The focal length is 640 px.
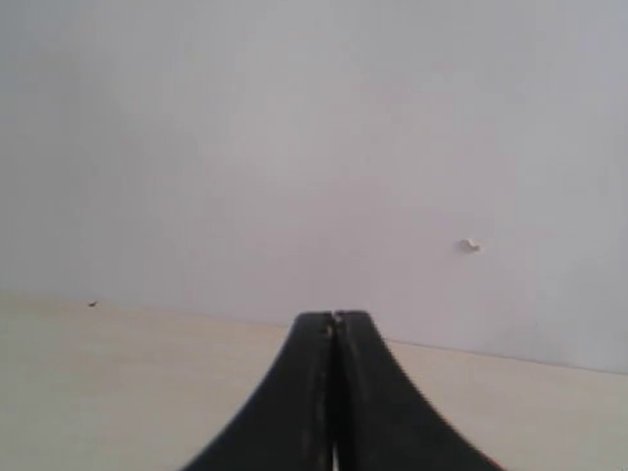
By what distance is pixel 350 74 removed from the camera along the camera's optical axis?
57.9 cm

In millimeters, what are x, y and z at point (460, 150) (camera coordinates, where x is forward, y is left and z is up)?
(601, -140, 81)

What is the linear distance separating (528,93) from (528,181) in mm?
86

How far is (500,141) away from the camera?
59.3cm

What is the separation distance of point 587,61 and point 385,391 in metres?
0.55

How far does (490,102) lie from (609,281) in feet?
0.73

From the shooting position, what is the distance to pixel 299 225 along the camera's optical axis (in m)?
0.65

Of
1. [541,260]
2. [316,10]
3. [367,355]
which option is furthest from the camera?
[541,260]

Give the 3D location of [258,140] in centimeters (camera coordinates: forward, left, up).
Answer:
(61.6, 5.4, 9.3)

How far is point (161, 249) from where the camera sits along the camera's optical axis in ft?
2.22

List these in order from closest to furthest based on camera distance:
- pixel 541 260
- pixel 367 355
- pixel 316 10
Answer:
pixel 367 355
pixel 316 10
pixel 541 260

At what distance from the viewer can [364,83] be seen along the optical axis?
58.2cm

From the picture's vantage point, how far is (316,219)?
646 mm

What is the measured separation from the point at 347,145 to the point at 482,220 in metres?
0.15

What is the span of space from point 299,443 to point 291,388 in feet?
0.04

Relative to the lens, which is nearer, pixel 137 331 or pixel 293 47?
pixel 293 47

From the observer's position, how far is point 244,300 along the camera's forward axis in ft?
2.27

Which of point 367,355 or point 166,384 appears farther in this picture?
point 166,384

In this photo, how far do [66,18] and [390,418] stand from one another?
0.60m

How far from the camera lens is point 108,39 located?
1.930 feet

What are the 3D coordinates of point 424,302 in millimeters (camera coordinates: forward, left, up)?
(674, -116, -70)

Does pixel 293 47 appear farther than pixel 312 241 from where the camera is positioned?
No

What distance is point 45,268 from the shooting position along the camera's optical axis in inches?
27.58
